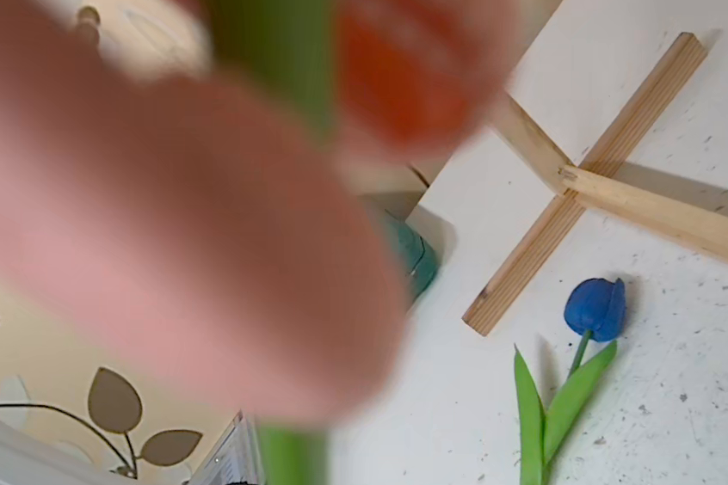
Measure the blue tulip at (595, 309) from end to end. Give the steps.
True span ≈ 4.0 cm
Edges: (595, 278), (595, 341)
Apparent span = 341 - 278 = 63 px
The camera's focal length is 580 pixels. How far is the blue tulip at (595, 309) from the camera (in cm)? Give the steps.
Distance = focal length · true span / apparent span = 580 · 4.0 / 63 = 36.8 cm
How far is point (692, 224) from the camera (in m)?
0.34
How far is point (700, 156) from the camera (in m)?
0.40
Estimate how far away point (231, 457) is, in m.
0.79
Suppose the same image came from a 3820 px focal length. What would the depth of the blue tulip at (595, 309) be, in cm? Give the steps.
Distance = focal length · true span / apparent span = 3820 · 4.0 / 63 = 242.5 cm
